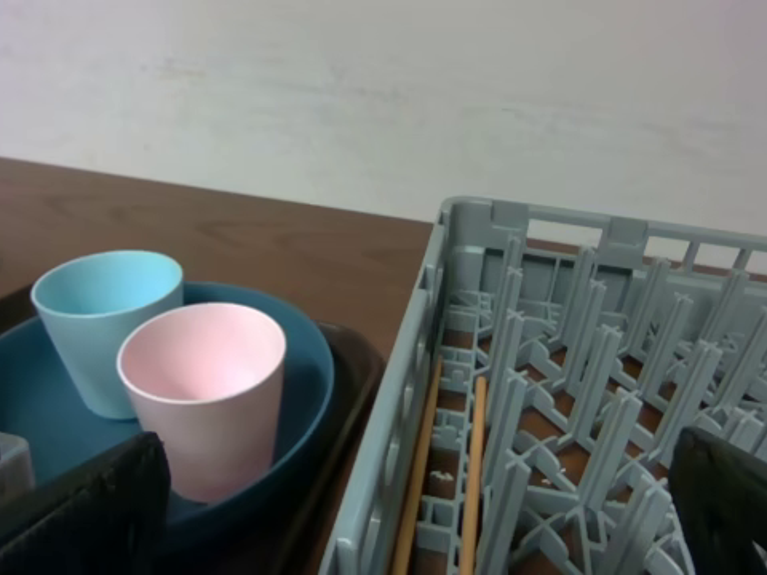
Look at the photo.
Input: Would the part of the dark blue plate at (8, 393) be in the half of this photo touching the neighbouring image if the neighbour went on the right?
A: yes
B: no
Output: B
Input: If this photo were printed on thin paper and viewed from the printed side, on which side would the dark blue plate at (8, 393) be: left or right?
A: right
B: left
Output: B
